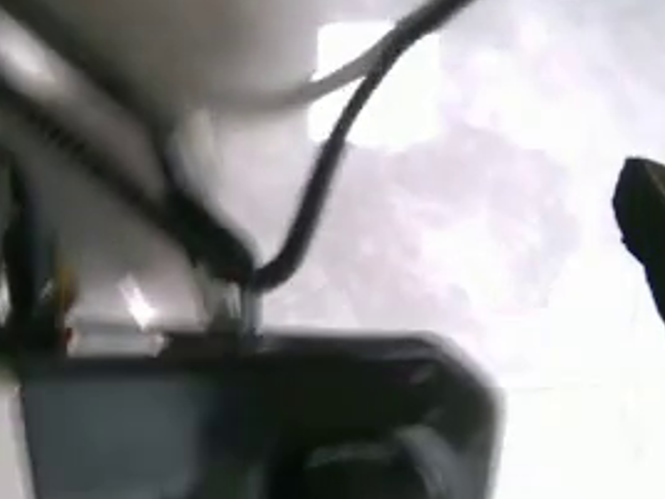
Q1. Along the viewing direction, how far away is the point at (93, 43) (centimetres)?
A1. Roughly 74.5 cm.

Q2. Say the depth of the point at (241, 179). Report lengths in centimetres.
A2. Close to 82.3 cm.

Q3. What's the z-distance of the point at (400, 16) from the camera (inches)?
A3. Depth: 30.2 in.

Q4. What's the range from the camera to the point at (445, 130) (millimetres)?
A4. 803 mm from the camera.

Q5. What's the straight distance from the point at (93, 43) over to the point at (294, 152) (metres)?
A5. The distance is about 0.224 m.

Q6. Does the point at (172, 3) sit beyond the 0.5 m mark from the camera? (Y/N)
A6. Y

